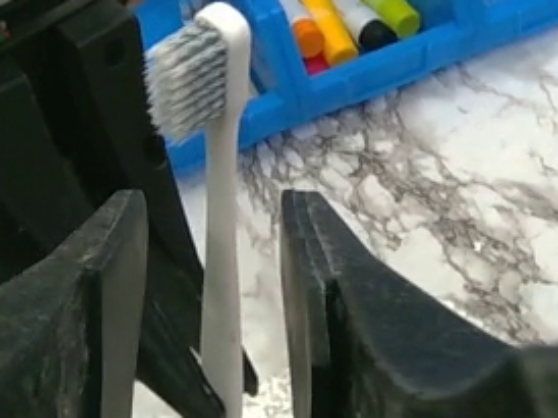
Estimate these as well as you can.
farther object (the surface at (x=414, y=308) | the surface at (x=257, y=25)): the surface at (x=257, y=25)
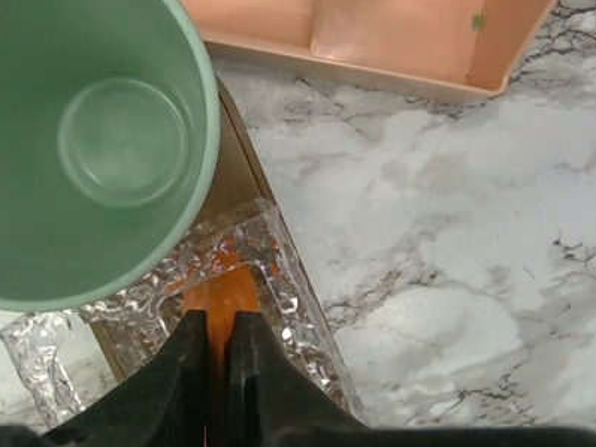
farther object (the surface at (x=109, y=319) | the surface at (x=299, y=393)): the surface at (x=109, y=319)
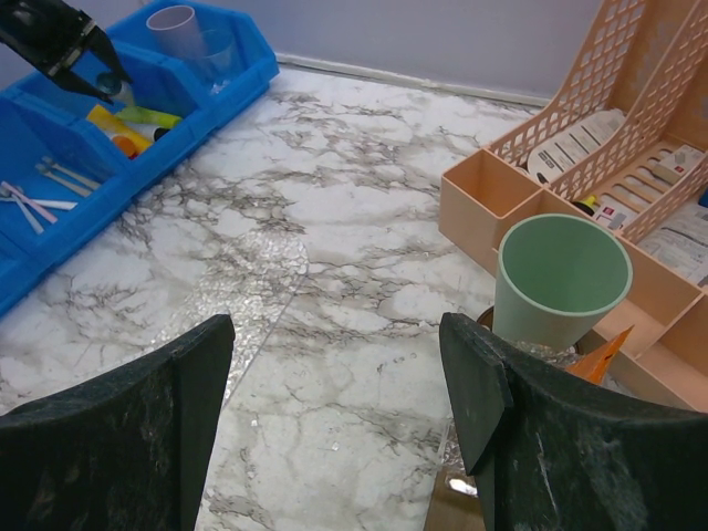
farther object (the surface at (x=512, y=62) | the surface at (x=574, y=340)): the surface at (x=512, y=62)
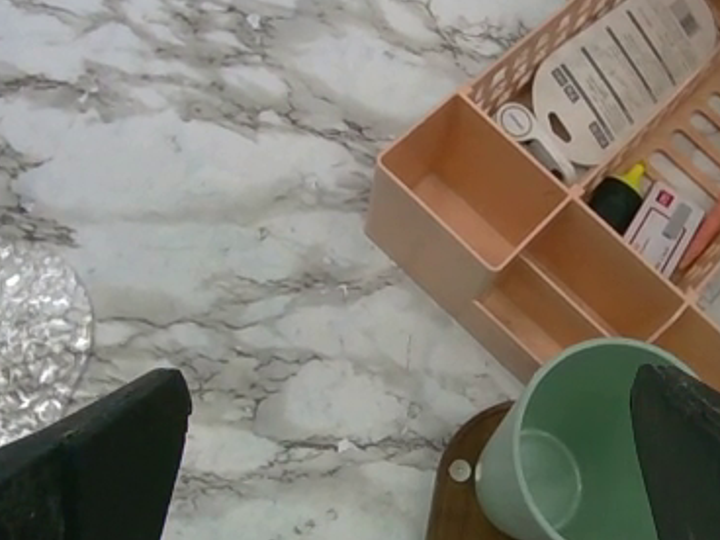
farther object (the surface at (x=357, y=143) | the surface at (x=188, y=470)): the surface at (x=357, y=143)
